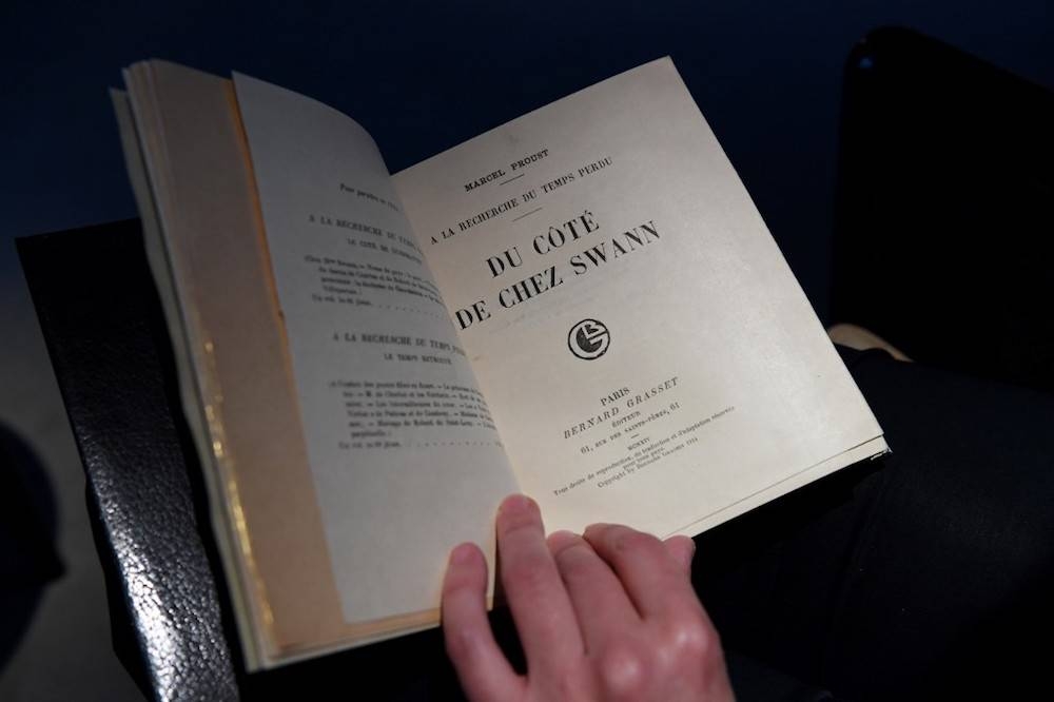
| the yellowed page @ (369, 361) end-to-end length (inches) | 6.8 |
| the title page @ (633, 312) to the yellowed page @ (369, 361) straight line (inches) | 4.1 |
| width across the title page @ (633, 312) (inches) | 4.9 |
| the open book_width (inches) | 9.5 |
